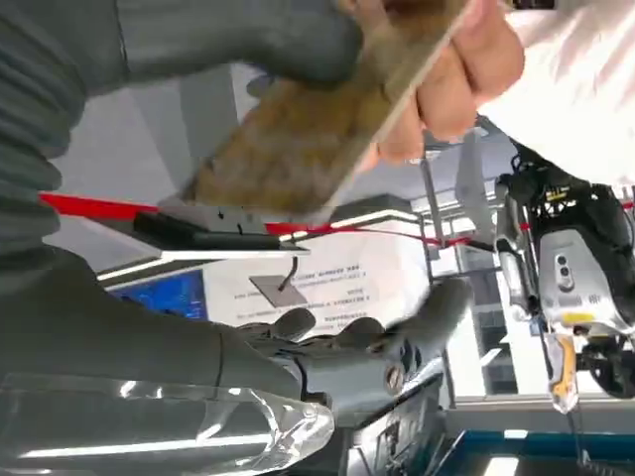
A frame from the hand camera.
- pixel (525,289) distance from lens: 1.8 metres
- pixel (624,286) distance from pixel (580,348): 0.3 metres
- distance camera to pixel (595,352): 1.6 metres
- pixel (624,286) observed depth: 1.4 metres
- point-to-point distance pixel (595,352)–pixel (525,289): 0.4 metres
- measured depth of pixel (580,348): 1.6 metres
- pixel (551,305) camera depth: 1.6 metres
